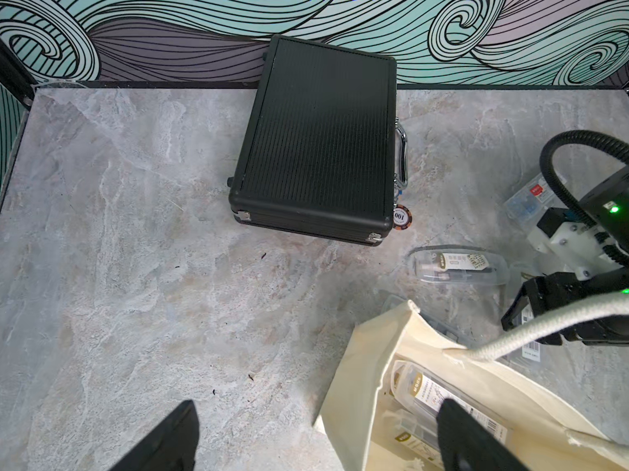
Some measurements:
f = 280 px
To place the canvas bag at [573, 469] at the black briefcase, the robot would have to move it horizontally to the left in the image.
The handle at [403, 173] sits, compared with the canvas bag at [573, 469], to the left in the photo.
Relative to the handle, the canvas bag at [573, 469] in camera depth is closer.
